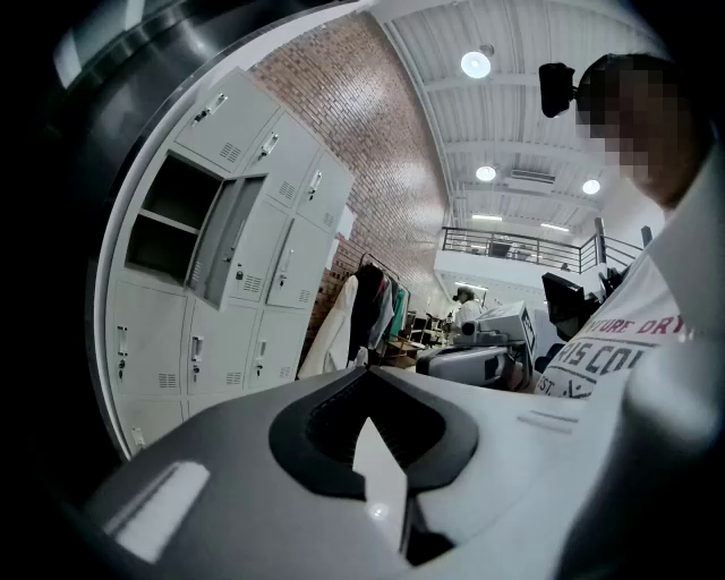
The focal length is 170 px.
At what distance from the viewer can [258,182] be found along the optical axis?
0.426 meters

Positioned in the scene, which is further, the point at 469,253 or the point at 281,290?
the point at 469,253

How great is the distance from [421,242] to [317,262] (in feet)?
12.051

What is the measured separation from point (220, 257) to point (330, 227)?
0.662m

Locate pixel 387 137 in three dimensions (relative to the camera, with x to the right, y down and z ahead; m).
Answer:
(0.371, -2.229, 2.031)

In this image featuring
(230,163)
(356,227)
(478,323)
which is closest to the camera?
(478,323)

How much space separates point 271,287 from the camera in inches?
29.00

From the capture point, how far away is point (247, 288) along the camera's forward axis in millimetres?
644

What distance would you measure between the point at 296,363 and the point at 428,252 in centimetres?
468.3

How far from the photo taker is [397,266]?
299.8cm

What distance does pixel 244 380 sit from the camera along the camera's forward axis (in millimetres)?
663

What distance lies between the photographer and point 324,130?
4.001 ft

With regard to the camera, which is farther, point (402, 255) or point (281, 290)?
point (402, 255)

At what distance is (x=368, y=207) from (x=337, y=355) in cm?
170.3

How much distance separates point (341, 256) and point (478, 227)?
6.139 metres

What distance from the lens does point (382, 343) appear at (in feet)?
6.758

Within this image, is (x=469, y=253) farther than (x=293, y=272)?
Yes

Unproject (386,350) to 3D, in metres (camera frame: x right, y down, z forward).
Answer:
(0.340, 0.891, 2.332)

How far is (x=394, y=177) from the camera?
239.5 centimetres

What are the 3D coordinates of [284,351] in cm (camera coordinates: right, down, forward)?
(-42.4, 34.8, 85.2)

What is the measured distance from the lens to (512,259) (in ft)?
15.401

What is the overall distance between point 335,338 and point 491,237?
645.8cm

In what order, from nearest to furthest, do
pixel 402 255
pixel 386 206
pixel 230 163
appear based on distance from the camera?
pixel 230 163 → pixel 386 206 → pixel 402 255
